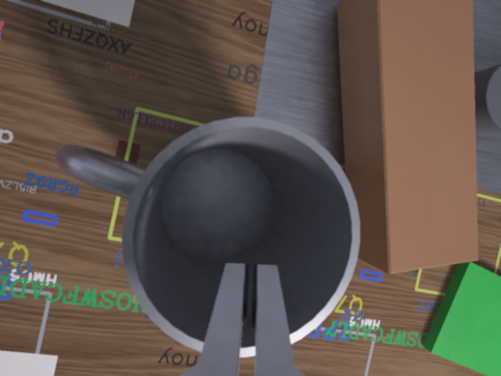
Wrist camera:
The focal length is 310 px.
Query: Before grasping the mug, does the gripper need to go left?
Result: Yes.
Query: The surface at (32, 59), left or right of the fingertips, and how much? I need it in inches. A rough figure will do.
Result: Left: 5 inches.
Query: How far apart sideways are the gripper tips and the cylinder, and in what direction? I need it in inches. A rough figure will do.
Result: Right: 6 inches.
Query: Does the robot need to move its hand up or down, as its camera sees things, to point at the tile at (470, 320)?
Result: Down.
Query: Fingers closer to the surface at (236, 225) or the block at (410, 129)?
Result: The surface at (236, 225).
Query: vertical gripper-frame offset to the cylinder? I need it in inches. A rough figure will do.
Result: Up: 2 inches.
